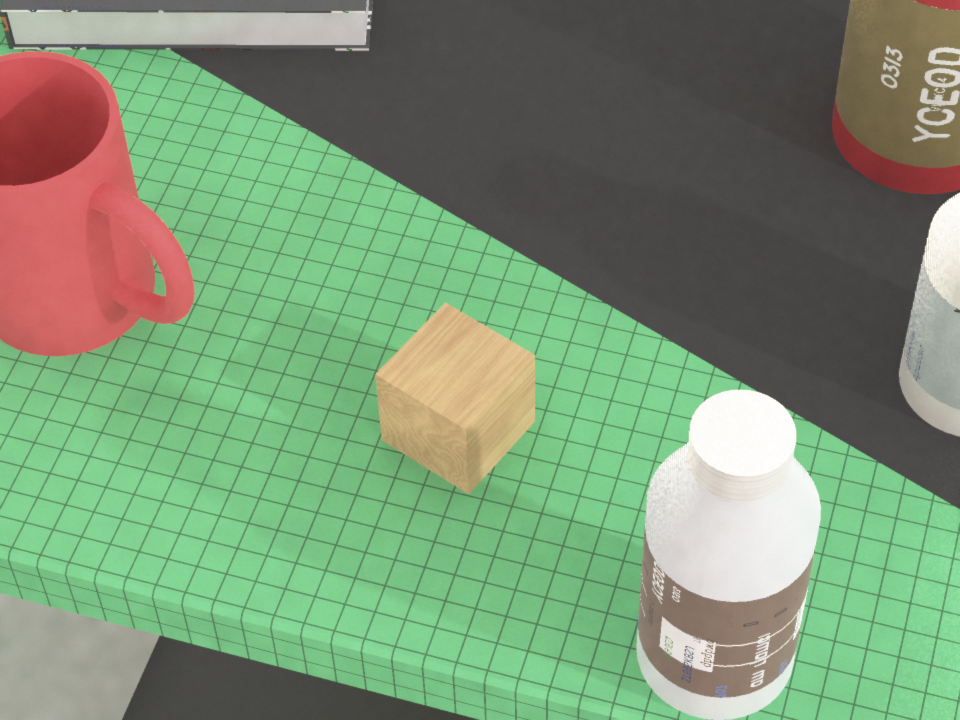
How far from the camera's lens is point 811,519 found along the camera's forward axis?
0.638 metres

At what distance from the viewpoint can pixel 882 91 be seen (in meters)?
0.801

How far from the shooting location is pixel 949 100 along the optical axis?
792 mm

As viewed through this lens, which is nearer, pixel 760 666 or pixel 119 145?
pixel 760 666

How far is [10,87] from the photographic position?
2.529 feet

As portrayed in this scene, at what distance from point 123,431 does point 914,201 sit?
30.9cm

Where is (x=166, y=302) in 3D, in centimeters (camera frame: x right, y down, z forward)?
(-10.9, -2.0, 75.8)

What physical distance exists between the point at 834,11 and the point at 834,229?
0.118 m

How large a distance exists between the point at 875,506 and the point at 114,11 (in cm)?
36.2

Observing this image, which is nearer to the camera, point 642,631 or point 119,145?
point 642,631

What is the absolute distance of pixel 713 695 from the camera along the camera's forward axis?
687mm

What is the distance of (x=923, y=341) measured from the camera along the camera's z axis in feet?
2.440

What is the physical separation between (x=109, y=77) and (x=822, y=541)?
0.348m

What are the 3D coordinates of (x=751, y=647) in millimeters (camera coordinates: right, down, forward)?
(83, 88, 664)

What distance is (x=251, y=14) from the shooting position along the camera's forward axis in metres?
0.875

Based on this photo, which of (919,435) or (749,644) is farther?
(919,435)

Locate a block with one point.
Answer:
(456,397)

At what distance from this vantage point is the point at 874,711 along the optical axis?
0.700 m
